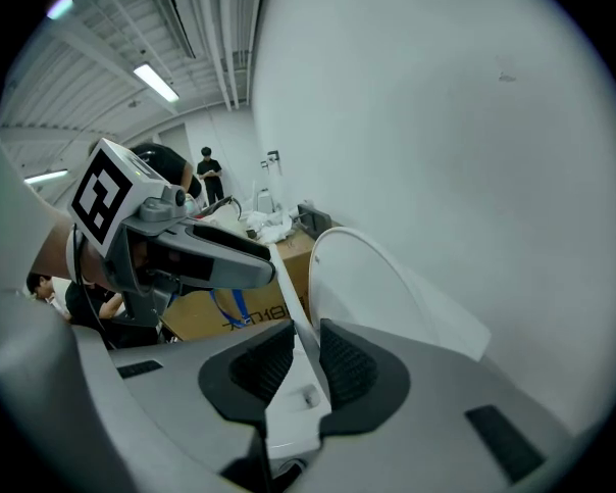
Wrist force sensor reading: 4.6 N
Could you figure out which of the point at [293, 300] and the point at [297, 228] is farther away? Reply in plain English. That's the point at [297, 228].
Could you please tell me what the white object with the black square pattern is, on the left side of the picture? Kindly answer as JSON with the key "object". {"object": "cube with a fiducial marker"}
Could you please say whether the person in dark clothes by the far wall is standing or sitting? Standing
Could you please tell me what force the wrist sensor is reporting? 4.6 N
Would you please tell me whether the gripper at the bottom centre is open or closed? Closed, or nearly so
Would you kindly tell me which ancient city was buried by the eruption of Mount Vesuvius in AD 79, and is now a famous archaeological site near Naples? Pompeii
